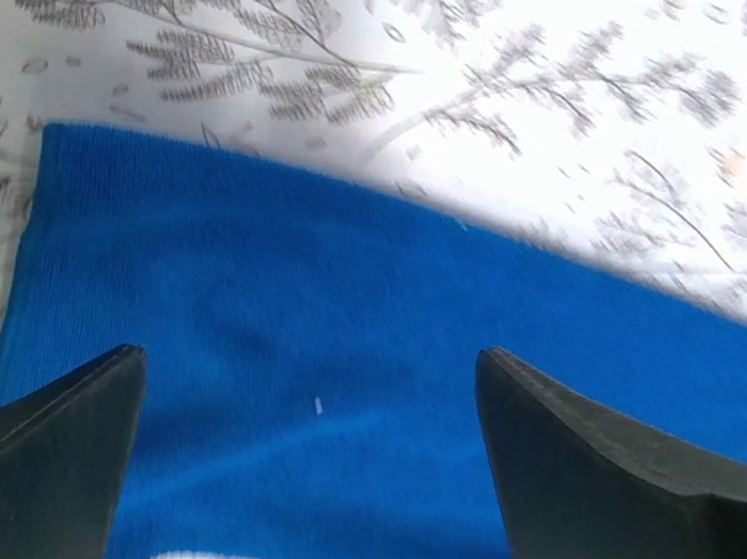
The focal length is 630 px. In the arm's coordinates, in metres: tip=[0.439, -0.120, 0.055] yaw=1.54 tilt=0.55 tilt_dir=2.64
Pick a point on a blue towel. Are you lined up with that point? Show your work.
Blue towel: pixel (310, 297)
Spot straight below the gripper: (272, 288)
Offset right in the image ≈ 0.011 m
Offset up in the image ≈ -0.005 m
Image right, in the arm's axes = (cos(yaw), sin(yaw)) = (cos(1.54), sin(1.54)) = (0.031, 1.000)
Image up, in the arm's axes = (-sin(yaw), cos(yaw)) = (-1.000, 0.031)
Move = offset right · image right + offset up · image up = 0.011 · (0.031, 1.000) + (-0.005) · (-1.000, 0.031) = (0.005, 0.011) m
Goal = tip + move = (0.439, -0.120) + (0.005, 0.011) = (0.444, -0.109) m
Distance to move = √(0.005² + 0.011²) = 0.012 m
Lined up (within 0.02 m)? 0.012 < 0.02, so yes
